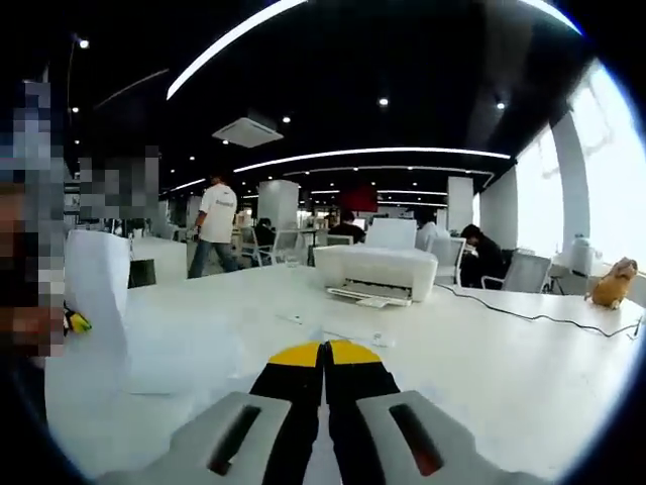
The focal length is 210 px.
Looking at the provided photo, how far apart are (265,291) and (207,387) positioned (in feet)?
1.532

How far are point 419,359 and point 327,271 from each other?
1.577 feet

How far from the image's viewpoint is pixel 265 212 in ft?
18.453

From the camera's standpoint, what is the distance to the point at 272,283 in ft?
2.564

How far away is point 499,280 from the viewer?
1624 millimetres

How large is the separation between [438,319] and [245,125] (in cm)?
329.5

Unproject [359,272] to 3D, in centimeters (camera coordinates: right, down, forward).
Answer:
(12.4, 9.0, 71.5)

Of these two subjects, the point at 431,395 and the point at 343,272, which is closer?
the point at 431,395

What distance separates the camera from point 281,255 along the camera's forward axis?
9.829ft

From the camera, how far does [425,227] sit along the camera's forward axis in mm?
1868

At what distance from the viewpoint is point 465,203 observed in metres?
4.286

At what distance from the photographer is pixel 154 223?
9.672ft

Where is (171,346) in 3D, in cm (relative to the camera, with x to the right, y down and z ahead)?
(-27.7, 18.3, 28.2)

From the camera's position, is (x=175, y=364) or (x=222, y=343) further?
(x=222, y=343)

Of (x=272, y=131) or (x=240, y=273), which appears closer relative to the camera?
(x=240, y=273)

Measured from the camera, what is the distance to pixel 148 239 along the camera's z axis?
2.017m

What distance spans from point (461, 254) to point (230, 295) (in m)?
1.938

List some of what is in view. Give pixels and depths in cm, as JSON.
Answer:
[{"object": "printer", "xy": [375, 273], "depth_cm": 69.3}]
